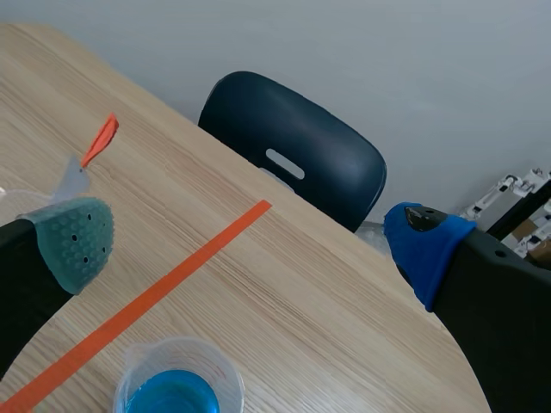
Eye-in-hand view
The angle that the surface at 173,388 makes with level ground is 45 deg.
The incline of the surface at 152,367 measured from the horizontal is 86 deg.
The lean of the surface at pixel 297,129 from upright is 23 deg.
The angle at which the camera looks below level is 40 deg.
